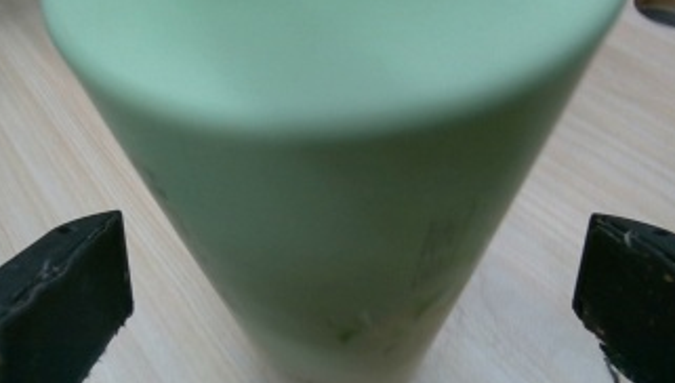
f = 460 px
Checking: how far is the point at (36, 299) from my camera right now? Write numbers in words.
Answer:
fifty-nine millimetres
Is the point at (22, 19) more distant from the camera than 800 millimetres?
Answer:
no
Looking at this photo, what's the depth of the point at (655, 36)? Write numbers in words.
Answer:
three hundred twenty-two millimetres
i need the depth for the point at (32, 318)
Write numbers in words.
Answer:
fifty-nine millimetres
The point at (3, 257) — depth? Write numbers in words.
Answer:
two hundred thirty-four millimetres
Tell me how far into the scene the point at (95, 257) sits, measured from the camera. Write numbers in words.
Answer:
seventy-five millimetres
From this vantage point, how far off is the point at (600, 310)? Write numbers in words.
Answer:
eighty-five millimetres
